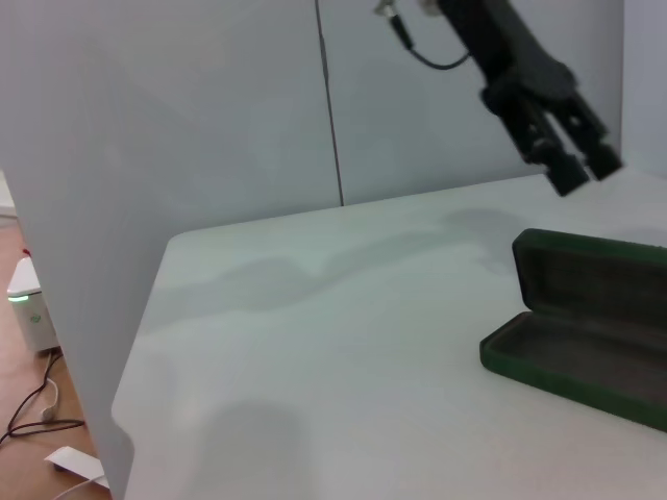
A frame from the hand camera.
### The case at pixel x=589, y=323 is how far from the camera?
~464 millimetres

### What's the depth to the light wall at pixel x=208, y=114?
~754 millimetres

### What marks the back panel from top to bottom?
A thin dark seam

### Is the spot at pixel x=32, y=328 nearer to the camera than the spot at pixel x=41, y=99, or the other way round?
The spot at pixel x=41, y=99

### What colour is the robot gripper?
The robot gripper is black.

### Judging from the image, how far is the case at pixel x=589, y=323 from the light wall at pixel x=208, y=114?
~495 millimetres

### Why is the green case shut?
The green case isn't shut; it is open.

